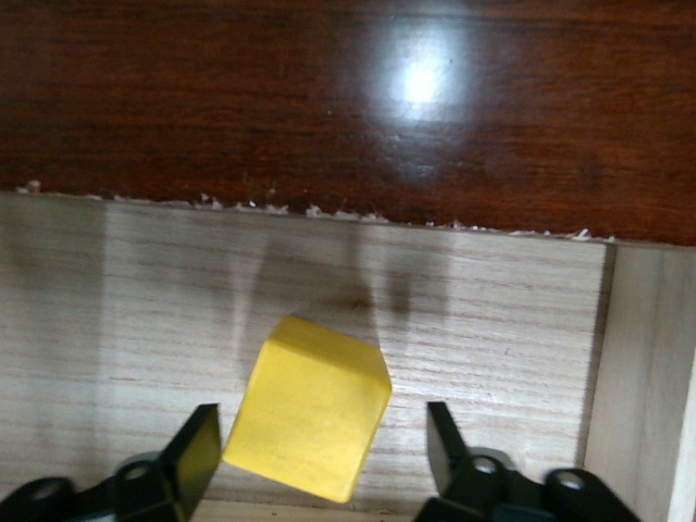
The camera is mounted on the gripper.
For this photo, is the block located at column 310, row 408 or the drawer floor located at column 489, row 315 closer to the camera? the block
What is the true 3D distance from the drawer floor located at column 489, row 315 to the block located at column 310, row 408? 9.8 cm
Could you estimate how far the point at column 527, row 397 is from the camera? 20.3 cm
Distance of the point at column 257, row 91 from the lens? 10.6 cm
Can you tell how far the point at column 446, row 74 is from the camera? 10.7 cm
